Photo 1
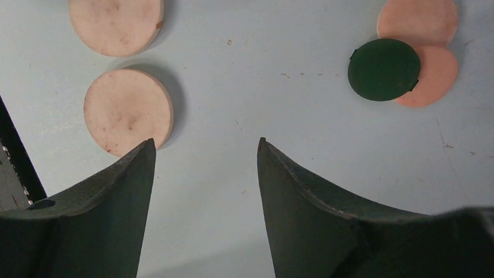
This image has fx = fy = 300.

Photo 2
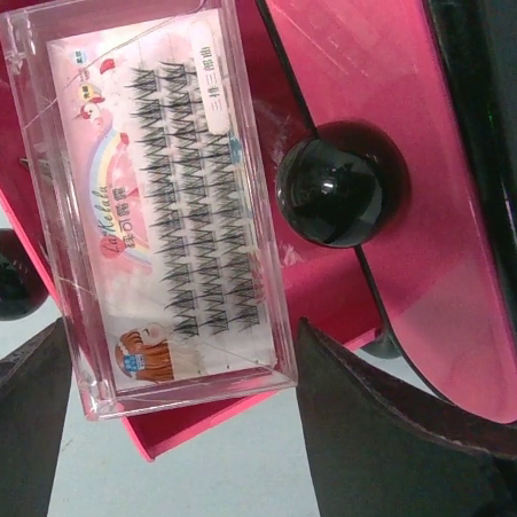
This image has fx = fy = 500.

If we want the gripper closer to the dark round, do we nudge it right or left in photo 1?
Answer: right
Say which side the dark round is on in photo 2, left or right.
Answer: left
